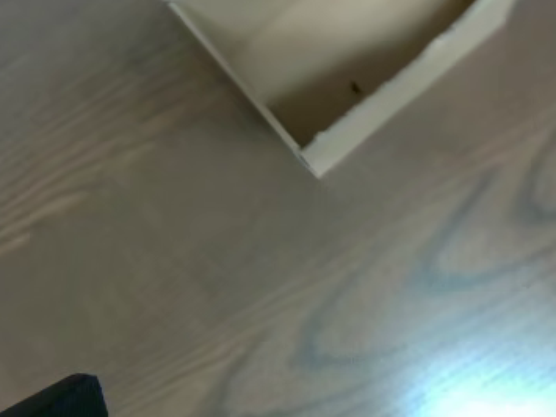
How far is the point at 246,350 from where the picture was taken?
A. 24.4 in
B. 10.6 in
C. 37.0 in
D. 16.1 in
D
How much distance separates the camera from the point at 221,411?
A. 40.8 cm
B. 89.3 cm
A
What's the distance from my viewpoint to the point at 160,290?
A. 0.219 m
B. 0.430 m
B
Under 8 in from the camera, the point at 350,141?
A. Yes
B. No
B
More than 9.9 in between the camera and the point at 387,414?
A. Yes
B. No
A
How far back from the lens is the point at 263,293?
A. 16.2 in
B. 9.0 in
A
